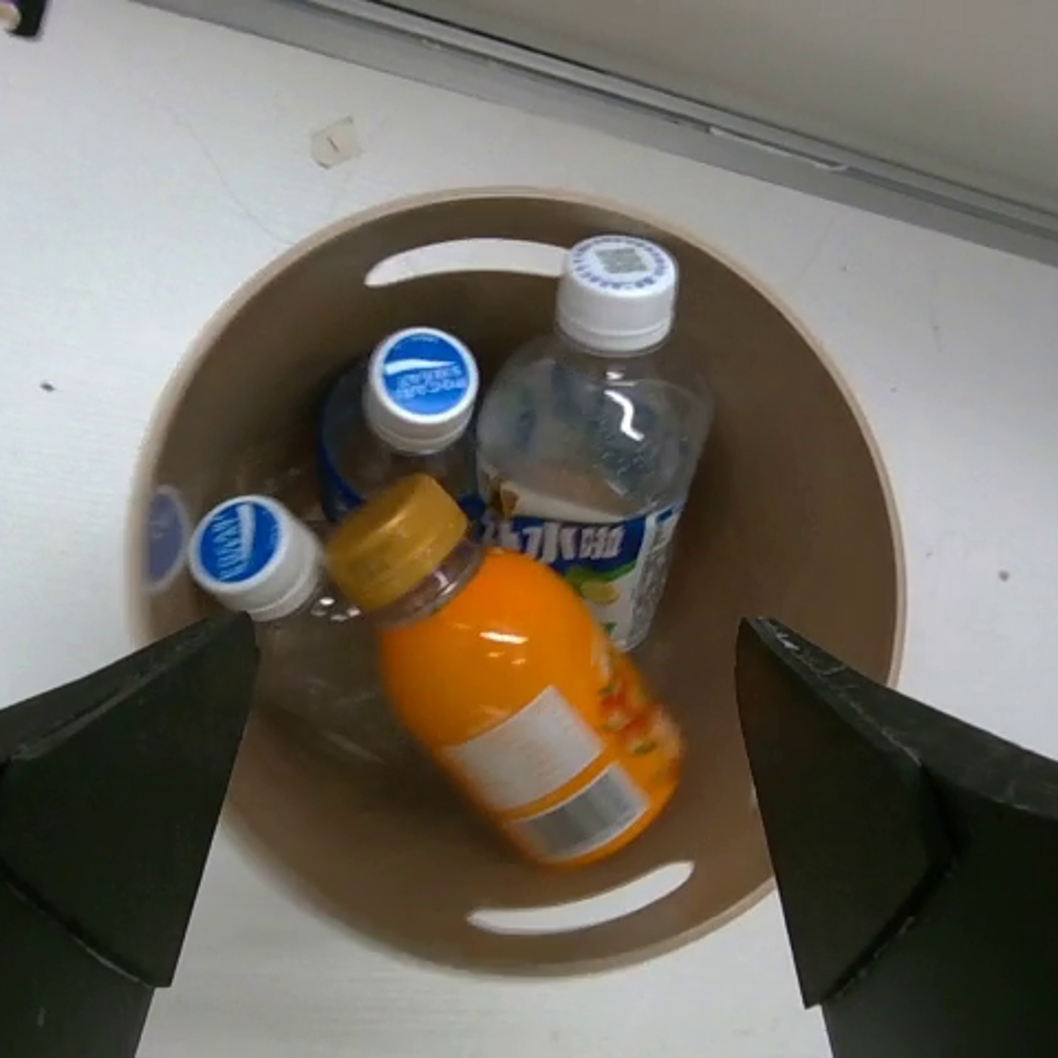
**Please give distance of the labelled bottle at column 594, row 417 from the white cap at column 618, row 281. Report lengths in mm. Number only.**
38

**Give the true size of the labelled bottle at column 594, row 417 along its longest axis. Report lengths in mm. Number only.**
94

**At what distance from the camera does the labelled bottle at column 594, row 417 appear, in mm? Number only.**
238

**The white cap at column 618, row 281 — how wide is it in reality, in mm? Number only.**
30

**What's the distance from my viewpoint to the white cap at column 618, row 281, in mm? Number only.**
219

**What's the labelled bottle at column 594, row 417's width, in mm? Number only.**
63

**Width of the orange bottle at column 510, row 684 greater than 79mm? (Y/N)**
N

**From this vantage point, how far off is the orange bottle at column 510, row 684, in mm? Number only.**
228

